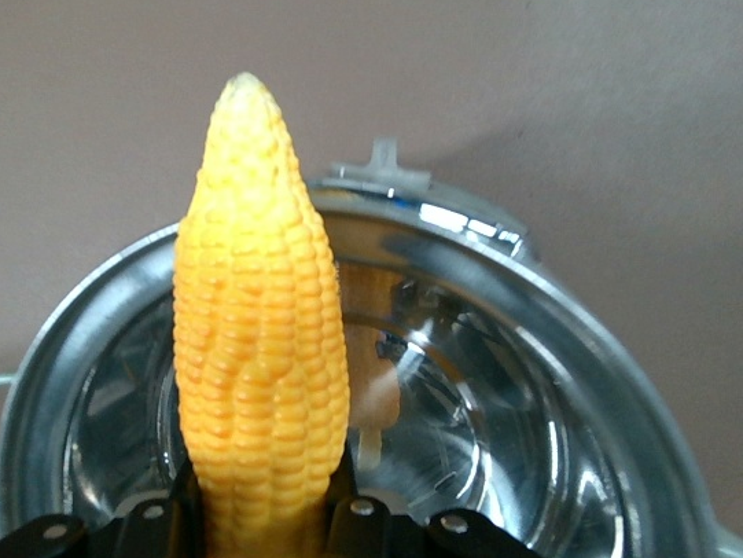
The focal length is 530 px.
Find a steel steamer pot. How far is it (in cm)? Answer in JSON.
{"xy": [533, 425], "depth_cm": 18.9}
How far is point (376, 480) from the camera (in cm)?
21.8
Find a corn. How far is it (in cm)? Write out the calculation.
Position in the image: (263, 378)
Opposite edges: (175, 342), (342, 330)
Size in pixels = √((342 − 175)² + (342 − 330)²) = 167 px
Actual size ≈ 4.1 cm
Distance = focal length × actual size / size in pixels = 530 × 4.1 / 167 = 13.0 cm
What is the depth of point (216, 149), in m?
0.12
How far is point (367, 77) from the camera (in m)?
0.28
